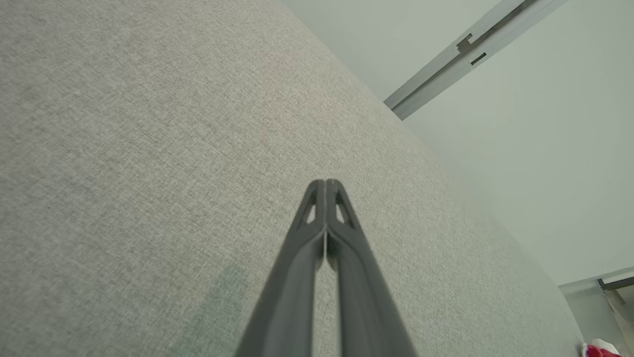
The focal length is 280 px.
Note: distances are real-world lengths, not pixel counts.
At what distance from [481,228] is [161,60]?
421mm

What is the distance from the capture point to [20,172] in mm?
111

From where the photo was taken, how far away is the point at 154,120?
158mm

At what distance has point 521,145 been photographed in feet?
2.238

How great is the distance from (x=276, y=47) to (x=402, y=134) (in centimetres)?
20.3

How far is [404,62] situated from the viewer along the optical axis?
2.059 feet

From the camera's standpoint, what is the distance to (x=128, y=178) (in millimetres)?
136

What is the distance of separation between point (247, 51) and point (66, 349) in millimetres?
232

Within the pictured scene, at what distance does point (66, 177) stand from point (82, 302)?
56 mm

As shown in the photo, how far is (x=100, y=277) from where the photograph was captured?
0.374ft

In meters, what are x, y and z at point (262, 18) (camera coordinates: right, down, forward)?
(-0.059, -0.175, 0.294)

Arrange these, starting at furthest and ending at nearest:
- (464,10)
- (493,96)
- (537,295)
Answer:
(493,96), (464,10), (537,295)

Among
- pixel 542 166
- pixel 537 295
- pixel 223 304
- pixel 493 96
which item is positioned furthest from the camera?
pixel 542 166

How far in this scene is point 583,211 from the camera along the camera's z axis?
29.77 inches

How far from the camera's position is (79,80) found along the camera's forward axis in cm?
14.1

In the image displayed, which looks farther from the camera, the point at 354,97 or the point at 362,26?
the point at 362,26

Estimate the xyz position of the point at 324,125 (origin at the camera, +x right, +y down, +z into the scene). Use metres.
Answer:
(0.008, -0.051, 0.261)

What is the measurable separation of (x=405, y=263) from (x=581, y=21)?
635mm

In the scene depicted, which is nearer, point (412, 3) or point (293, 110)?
point (293, 110)

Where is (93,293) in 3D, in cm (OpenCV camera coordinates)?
(-9.3, 4.8, 11.1)

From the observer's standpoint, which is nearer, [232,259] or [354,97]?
[232,259]

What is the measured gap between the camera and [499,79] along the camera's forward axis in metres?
0.603

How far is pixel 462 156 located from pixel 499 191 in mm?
165
